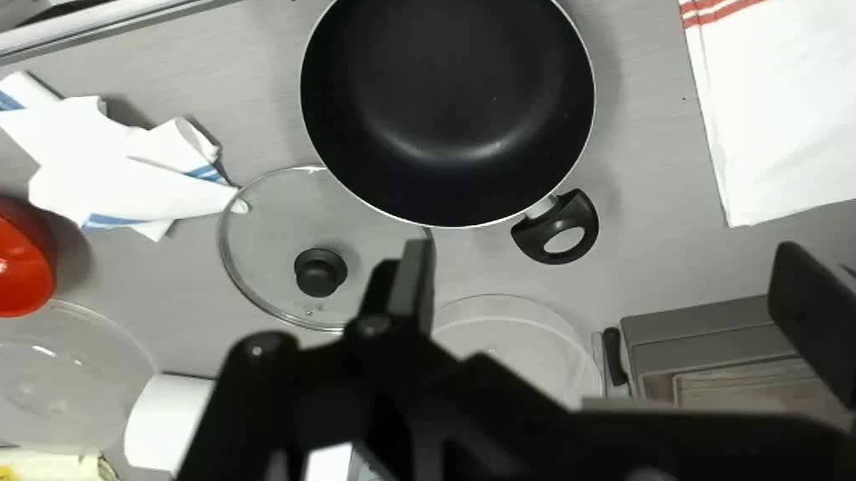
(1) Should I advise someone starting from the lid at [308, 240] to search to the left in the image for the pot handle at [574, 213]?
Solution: no
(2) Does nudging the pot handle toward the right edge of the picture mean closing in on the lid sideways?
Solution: no
